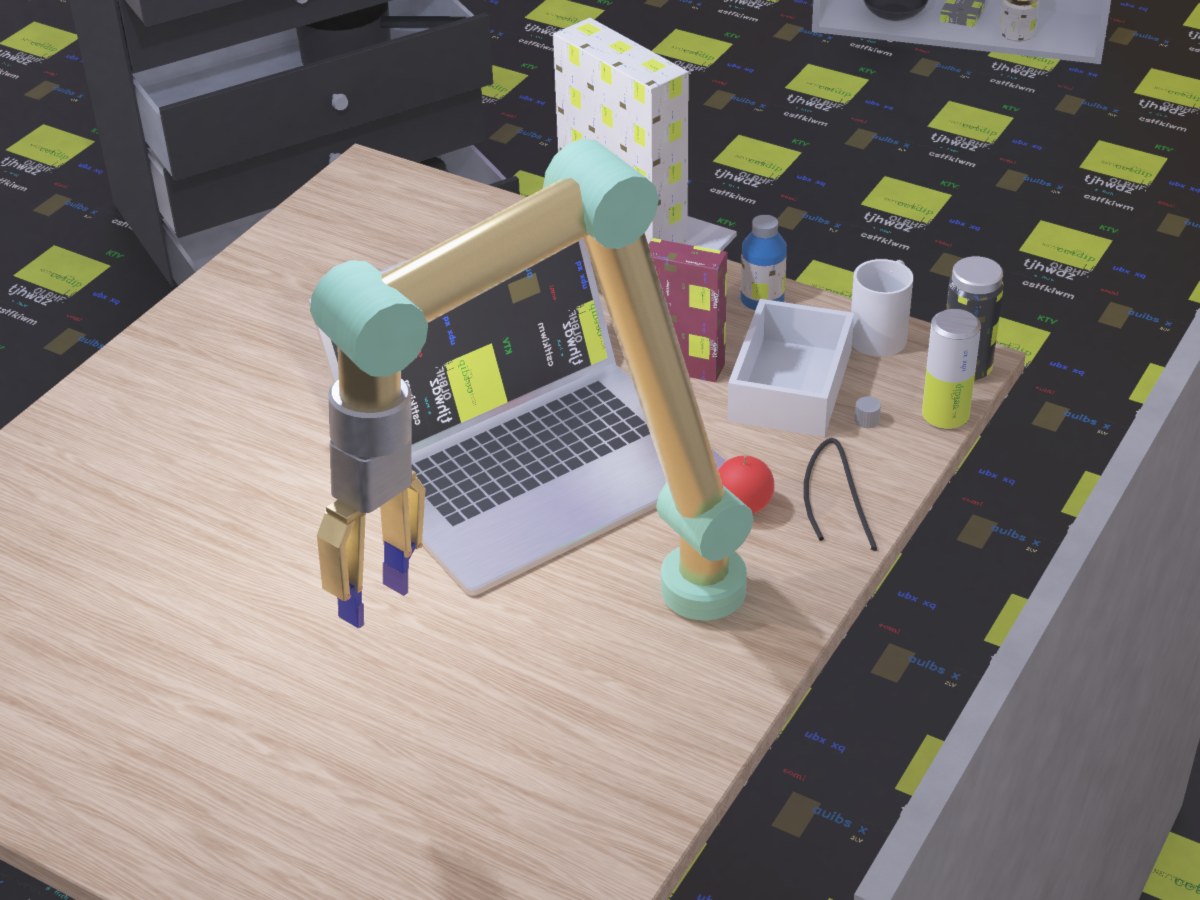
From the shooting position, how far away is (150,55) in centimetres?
328.6

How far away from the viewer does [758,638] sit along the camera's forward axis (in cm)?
197.8

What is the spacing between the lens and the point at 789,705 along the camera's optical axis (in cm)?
192.1

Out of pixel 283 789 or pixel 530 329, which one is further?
pixel 530 329

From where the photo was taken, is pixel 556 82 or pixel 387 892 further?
pixel 556 82

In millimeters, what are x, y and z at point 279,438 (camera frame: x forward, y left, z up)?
(2230, 360, 13)

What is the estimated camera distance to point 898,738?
8.982 feet

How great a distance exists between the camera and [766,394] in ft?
7.20

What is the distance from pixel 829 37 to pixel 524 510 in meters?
2.37

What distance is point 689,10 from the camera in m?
4.32

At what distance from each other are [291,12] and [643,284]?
6.162ft

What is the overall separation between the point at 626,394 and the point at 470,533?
0.923ft

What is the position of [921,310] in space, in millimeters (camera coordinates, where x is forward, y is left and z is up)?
(3478, -564, 245)

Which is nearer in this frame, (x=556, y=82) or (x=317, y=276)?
(x=556, y=82)

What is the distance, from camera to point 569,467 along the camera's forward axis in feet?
7.09

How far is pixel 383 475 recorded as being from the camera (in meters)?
1.63

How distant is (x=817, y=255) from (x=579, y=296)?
1.43 meters
